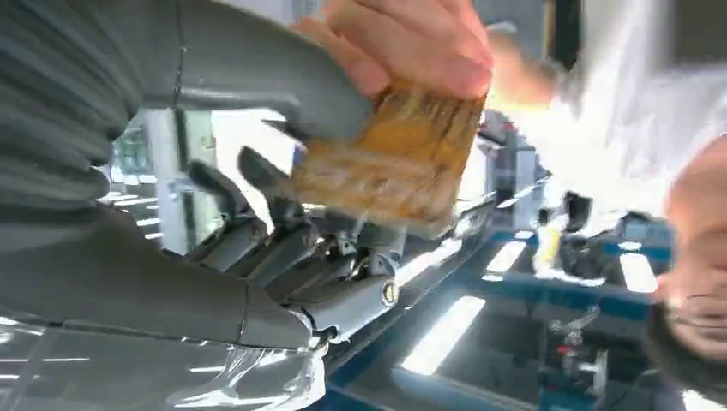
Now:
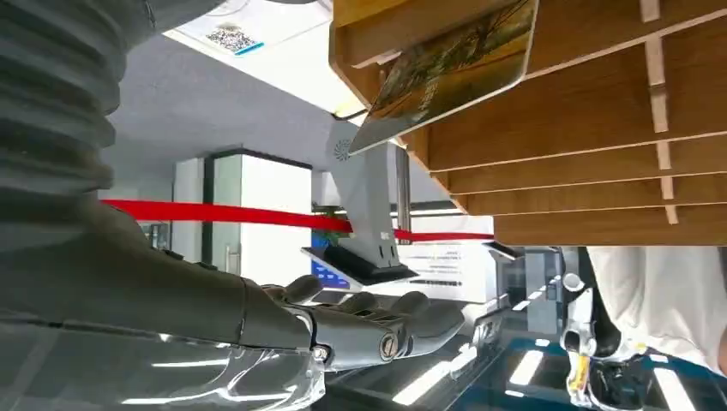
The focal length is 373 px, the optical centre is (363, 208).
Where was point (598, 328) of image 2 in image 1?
[572, 205]
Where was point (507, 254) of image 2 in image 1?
[495, 144]
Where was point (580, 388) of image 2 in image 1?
[547, 263]
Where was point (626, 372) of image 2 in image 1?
[591, 248]
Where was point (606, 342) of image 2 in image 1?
[577, 218]
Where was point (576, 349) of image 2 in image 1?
[547, 225]
